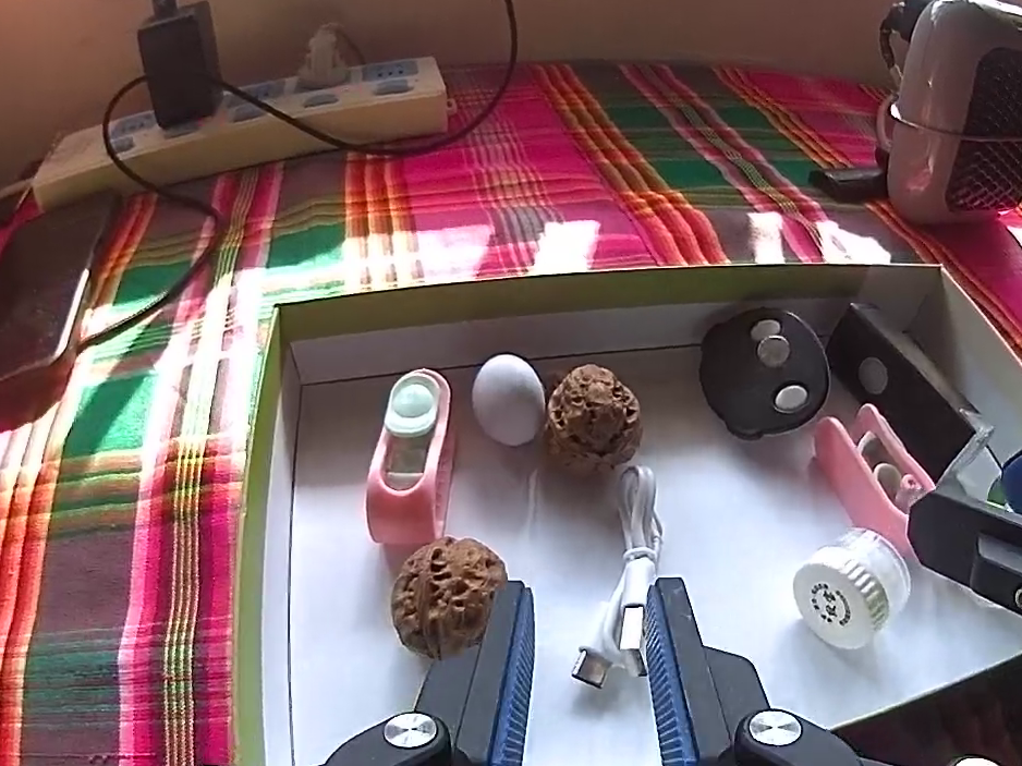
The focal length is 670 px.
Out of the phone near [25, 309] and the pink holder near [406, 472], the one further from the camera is the phone.
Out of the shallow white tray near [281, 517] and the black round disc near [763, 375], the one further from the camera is the black round disc.
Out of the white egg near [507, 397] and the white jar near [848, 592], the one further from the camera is the white egg.
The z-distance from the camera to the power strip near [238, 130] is 30.3 cm.
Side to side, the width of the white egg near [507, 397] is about 2.2 cm.
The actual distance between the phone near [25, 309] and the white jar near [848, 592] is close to 32.7 cm.
